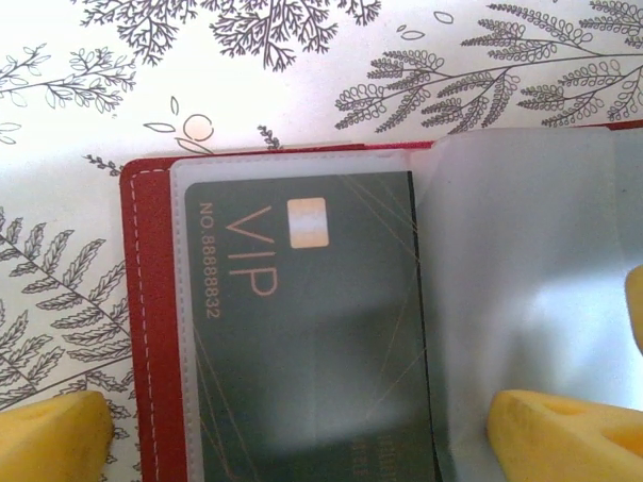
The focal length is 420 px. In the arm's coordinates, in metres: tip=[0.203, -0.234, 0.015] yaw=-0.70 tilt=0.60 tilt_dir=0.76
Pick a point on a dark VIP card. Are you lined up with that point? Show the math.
Dark VIP card: pixel (302, 362)
Going straight down, the gripper lands at: (313, 407)
Offset right in the picture ≈ -0.003 m
Offset up in the picture ≈ 0.010 m
Picture right, in the arm's axes = (cos(yaw), sin(yaw)) = (cos(-0.70), sin(-0.70)) = (0.765, -0.644)
Picture up, in the arm's axes = (-sin(yaw), cos(yaw)) = (0.644, 0.765)
Move = offset right × picture right + offset up × picture up = -0.003 × (0.765, -0.644) + 0.010 × (0.644, 0.765) = (0.004, 0.010) m
Goal = tip + move = (0.203, -0.234) + (0.004, 0.010) = (0.207, -0.224) m
Length of the move = √(0.004² + 0.010²) = 0.011 m
Lined up (within 0.02 m)? 0.011 < 0.02, so yes
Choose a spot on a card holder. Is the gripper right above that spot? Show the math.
Card holder: pixel (153, 351)
Going straight down, the gripper lands at: (313, 407)
Offset right in the picture ≈ -0.036 m
Offset up in the picture ≈ 0.013 m
Picture right, in the arm's axes = (cos(yaw), sin(yaw)) = (cos(-0.70), sin(-0.70)) = (0.765, -0.644)
Picture up, in the arm's axes = (-sin(yaw), cos(yaw)) = (0.644, 0.765)
Move = offset right × picture right + offset up × picture up = -0.036 × (0.765, -0.644) + 0.013 × (0.644, 0.765) = (-0.019, 0.033) m
Goal = tip + move = (0.203, -0.234) + (-0.019, 0.033) = (0.184, -0.201) m
Length of the move = √((-0.019)² + 0.033²) = 0.038 m
Lined up (within 0.02 m)? 0.038 ≥ 0.02, so no
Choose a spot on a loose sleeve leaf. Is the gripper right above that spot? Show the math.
Loose sleeve leaf: pixel (526, 266)
Going straight down, the gripper lands at: (313, 407)
Offset right in the picture ≈ 0.047 m
Offset up in the picture ≈ 0.031 m
Picture right, in the arm's axes = (cos(yaw), sin(yaw)) = (cos(-0.70), sin(-0.70)) = (0.765, -0.644)
Picture up, in the arm's axes = (-sin(yaw), cos(yaw)) = (0.644, 0.765)
Move = offset right × picture right + offset up × picture up = 0.047 × (0.765, -0.644) + 0.031 × (0.644, 0.765) = (0.056, -0.007) m
Goal = tip + move = (0.203, -0.234) + (0.056, -0.007) = (0.259, -0.241) m
Length of the move = √(0.056² + (-0.007)²) = 0.056 m
Lined up (within 0.02 m)? 0.056 ≥ 0.02, so no
